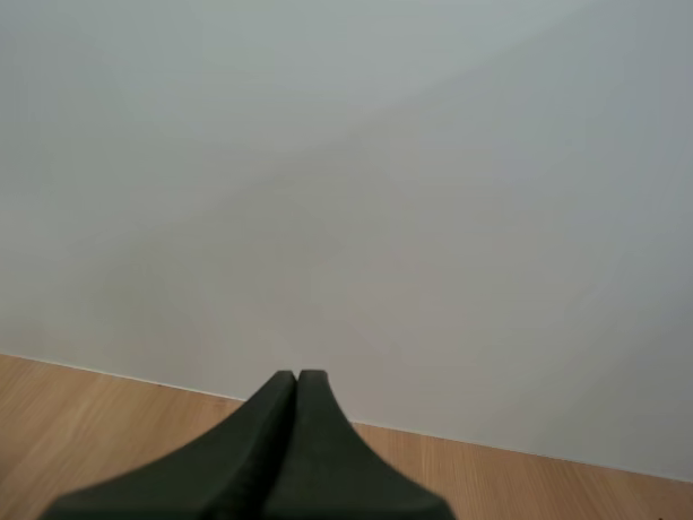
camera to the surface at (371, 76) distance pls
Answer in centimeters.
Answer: 31.0 cm.
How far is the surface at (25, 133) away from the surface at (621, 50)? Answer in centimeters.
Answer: 44.5 cm.
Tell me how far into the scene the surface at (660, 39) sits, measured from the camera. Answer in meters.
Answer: 0.287 m.
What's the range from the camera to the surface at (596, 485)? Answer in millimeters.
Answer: 437 mm.
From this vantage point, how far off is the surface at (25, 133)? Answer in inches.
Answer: 13.8 in.
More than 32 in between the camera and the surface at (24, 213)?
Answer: No.
